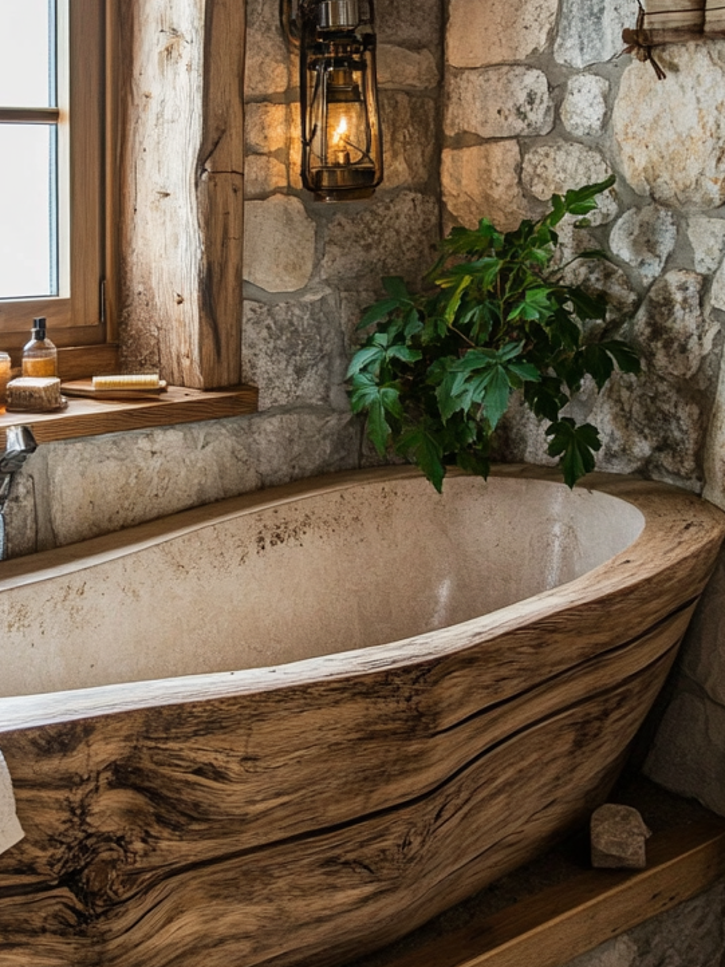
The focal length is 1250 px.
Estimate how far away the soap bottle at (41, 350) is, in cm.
244.5
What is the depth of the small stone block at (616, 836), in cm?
195.6
